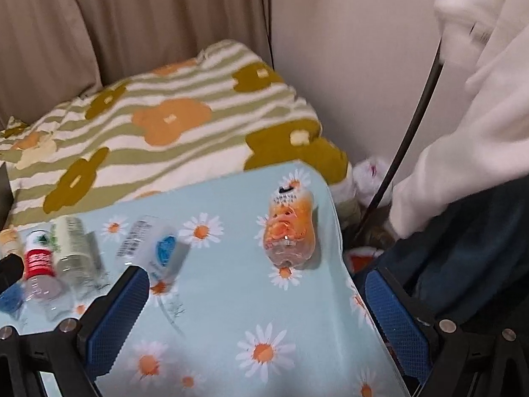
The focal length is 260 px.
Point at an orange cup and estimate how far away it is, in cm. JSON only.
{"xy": [290, 232], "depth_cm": 27.7}
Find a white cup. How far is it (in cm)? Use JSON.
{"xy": [155, 246], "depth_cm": 28.6}
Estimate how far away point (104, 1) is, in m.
0.909
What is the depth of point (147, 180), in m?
0.660
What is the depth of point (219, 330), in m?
0.267
